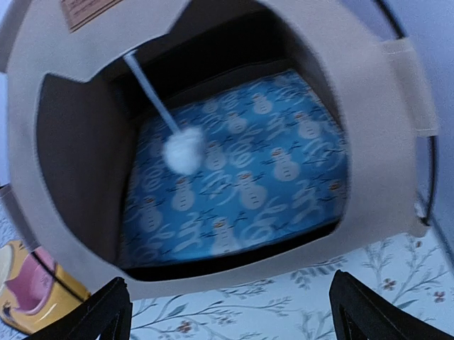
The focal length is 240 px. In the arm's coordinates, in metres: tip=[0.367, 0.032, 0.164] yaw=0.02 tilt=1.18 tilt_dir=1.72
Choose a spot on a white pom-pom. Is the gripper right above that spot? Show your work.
White pom-pom: pixel (184, 150)
Going straight down, the gripper lands at: (279, 319)
Offset right in the image ~ -0.042 m
Offset up in the image ~ 0.116 m
Image right, in the arm's axes = (cos(yaw), sin(yaw)) = (cos(0.02), sin(0.02)) = (1.000, 0.020)
Image up, in the arm's axes = (-sin(yaw), cos(yaw)) = (-0.020, 1.000)
Move = offset right * image right + offset up * image up = -0.042 * (1.000, 0.020) + 0.116 * (-0.020, 1.000) = (-0.044, 0.115) m
Goal = tip + move = (0.367, 0.032) + (-0.044, 0.115) = (0.323, 0.147) m
Length of the move = sqrt((-0.044)**2 + 0.115**2) = 0.123 m
Lined up (within 0.02 m)? 0.123 >= 0.02, so no
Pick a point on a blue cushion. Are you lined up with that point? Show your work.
Blue cushion: pixel (269, 177)
Going straight down, the gripper lands at: (279, 319)
Offset right in the image ~ 0.009 m (as if seen from straight overhead; perspective puts the point's pixel left of the landing spot)
Offset up in the image ~ 0.170 m
Image right, in the arm's axes = (cos(yaw), sin(yaw)) = (cos(0.02), sin(0.02)) = (1.000, 0.020)
Image up, in the arm's axes = (-sin(yaw), cos(yaw)) = (-0.020, 1.000)
Move = offset right * image right + offset up * image up = 0.009 * (1.000, 0.020) + 0.170 * (-0.020, 1.000) = (0.006, 0.170) m
Goal = tip + move = (0.367, 0.032) + (0.006, 0.170) = (0.373, 0.202) m
Length of the move = sqrt(0.006**2 + 0.170**2) = 0.170 m
Lined up (within 0.02 m)? 0.170 >= 0.02, so no
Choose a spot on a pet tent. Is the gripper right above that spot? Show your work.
Pet tent: pixel (376, 134)
Going straight down, the gripper lands at: (279, 319)
Offset right in the image ~ 0.097 m
Offset up in the image ~ 0.084 m
Image right, in the arm's axes = (cos(yaw), sin(yaw)) = (cos(0.02), sin(0.02)) = (1.000, 0.020)
Image up, in the arm's axes = (-sin(yaw), cos(yaw)) = (-0.020, 1.000)
Move = offset right * image right + offset up * image up = 0.097 * (1.000, 0.020) + 0.084 * (-0.020, 1.000) = (0.095, 0.086) m
Goal = tip + move = (0.367, 0.032) + (0.095, 0.086) = (0.462, 0.118) m
Length of the move = sqrt(0.095**2 + 0.086**2) = 0.128 m
Lined up (within 0.02 m)? 0.128 >= 0.02, so no
